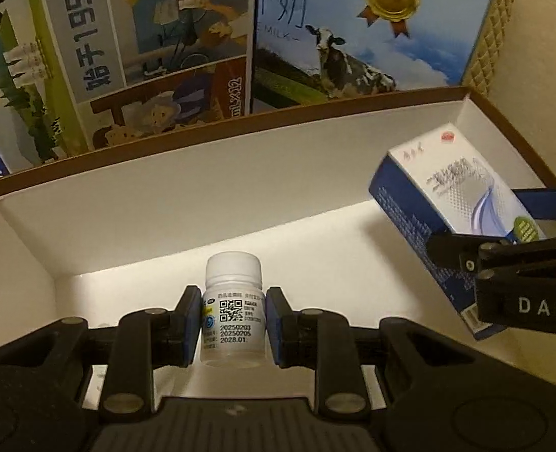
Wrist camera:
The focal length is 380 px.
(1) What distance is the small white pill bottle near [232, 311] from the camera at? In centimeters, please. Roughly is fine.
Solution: Roughly 14 cm.
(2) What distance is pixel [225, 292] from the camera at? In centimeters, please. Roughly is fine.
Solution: Roughly 14 cm.
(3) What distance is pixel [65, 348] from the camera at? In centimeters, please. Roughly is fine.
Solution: Roughly 8 cm.
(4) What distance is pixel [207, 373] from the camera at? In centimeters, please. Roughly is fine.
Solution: Roughly 23 cm.
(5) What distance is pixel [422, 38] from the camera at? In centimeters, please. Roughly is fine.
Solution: Roughly 25 cm.
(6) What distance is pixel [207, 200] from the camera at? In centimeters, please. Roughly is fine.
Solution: Roughly 25 cm.
